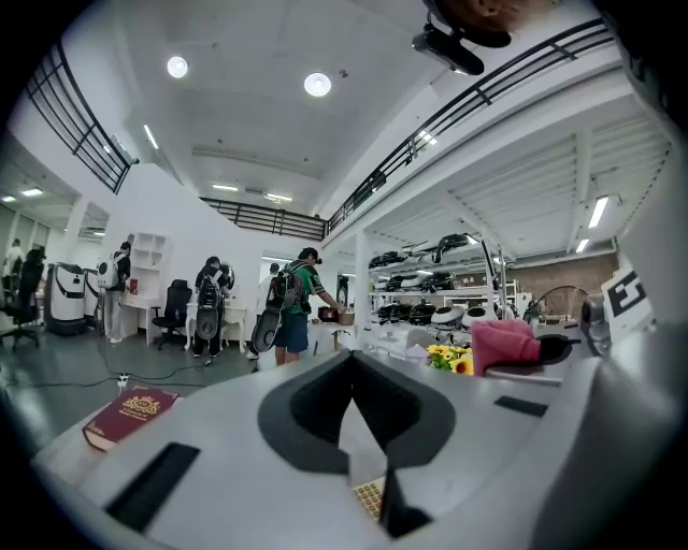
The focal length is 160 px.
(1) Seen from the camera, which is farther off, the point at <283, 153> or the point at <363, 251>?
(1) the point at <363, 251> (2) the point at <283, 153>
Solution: (2)
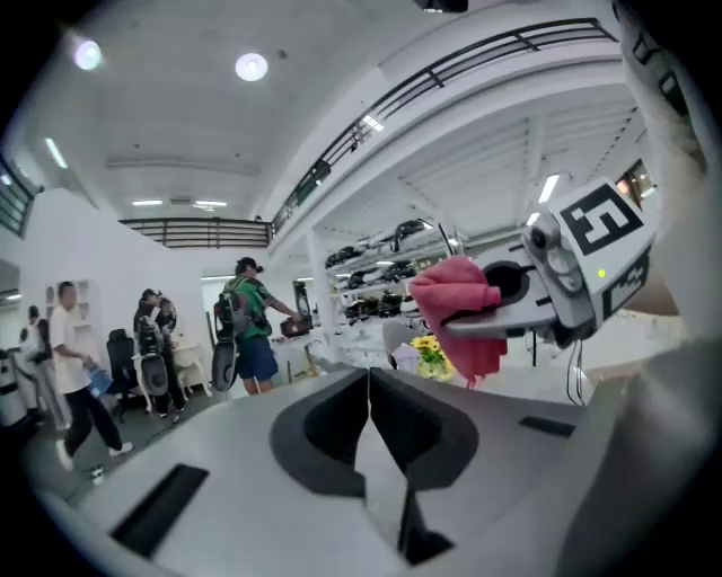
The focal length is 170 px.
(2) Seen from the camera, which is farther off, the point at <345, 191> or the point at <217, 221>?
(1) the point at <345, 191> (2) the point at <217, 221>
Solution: (2)
